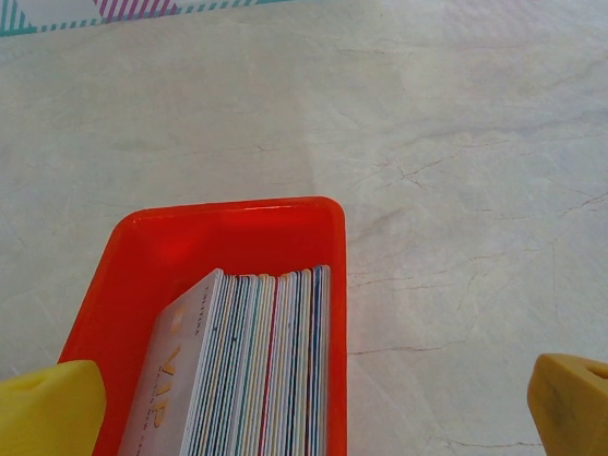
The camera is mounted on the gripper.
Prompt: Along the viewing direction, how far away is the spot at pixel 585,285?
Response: The depth is 170 mm.

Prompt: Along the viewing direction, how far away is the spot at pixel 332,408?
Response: The depth is 119 mm.

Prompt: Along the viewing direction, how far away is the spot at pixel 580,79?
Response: The depth is 247 mm.

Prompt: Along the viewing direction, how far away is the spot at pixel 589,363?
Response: The depth is 83 mm.

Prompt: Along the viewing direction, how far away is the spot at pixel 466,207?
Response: The depth is 204 mm.

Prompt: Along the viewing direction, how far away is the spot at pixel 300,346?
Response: The depth is 133 mm.

